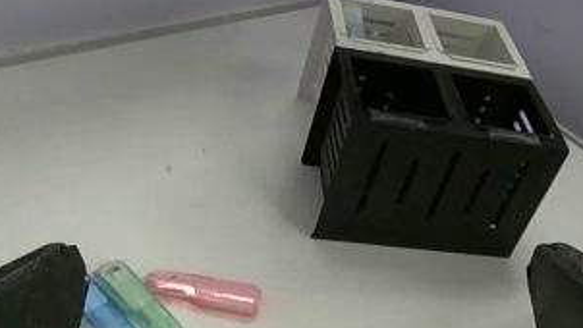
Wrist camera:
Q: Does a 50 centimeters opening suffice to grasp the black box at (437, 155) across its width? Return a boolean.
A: True
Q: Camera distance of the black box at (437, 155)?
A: Depth: 0.603 meters.
